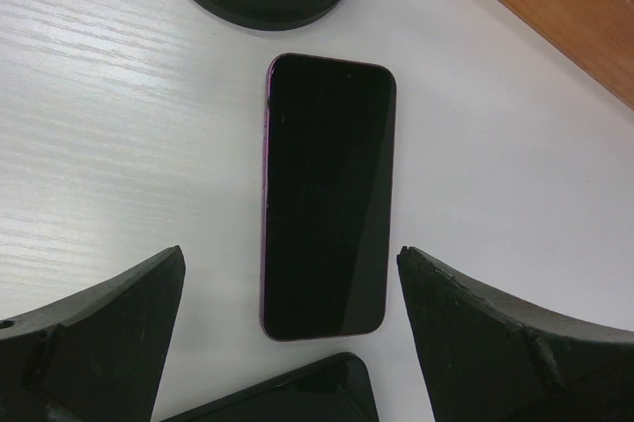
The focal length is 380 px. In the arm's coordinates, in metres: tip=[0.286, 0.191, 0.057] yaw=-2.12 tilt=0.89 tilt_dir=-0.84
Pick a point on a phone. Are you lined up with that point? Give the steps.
Phone: at (331, 96)
Where the gripper would land, going straight down: (263, 241)
Offset right in the image ≈ 0.036 m
Offset up in the image ≈ 0.074 m
Image right, in the arm's axes = (cos(yaw), sin(yaw)) = (cos(-2.12), sin(-2.12)) = (-0.522, -0.853)
Image up, in the arm's axes = (-sin(yaw), cos(yaw)) = (0.853, -0.522)
Move = offset right × image right + offset up × image up = 0.036 × (-0.522, -0.853) + 0.074 × (0.853, -0.522) = (0.044, -0.069) m
New position = tip + move = (0.286, 0.191) + (0.044, -0.069) = (0.330, 0.122) m
Distance to move = √(0.044² + (-0.069)²) = 0.082 m
Lined up (within 0.02 m)? 0.082 ≥ 0.02, so no
